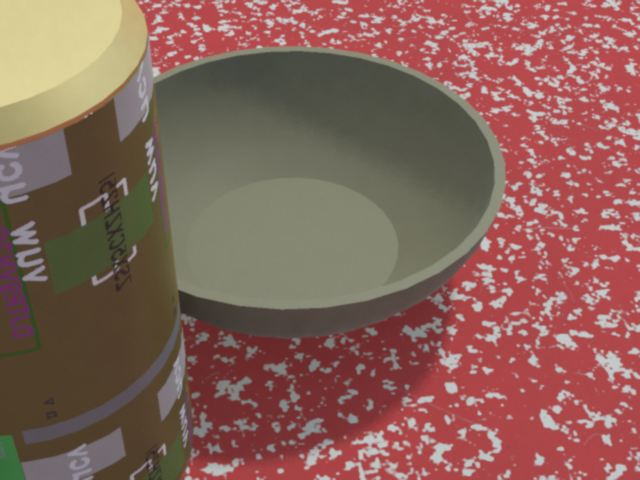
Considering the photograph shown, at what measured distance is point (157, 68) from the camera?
0.390m

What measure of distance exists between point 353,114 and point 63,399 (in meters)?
0.167

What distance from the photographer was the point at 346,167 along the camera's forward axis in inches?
13.10

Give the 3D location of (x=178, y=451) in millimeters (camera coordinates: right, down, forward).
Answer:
(-33, 50, 239)

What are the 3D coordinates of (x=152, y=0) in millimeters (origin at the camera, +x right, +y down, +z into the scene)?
(-71, -101, 430)

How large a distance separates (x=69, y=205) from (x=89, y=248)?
0.011 m

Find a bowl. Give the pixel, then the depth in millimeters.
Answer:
[319,188], 330 millimeters

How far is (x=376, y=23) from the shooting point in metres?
0.418

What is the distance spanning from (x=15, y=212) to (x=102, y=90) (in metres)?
0.024

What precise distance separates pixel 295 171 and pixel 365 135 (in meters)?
0.026

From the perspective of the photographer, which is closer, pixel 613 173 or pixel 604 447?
pixel 604 447

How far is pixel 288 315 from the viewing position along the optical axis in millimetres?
246

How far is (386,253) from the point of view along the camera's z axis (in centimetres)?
30.7

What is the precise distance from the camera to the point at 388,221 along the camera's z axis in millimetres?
318

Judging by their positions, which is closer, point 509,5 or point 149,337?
point 149,337

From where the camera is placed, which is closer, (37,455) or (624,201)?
(37,455)

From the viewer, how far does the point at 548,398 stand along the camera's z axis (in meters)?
0.271

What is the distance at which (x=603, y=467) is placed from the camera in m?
0.255
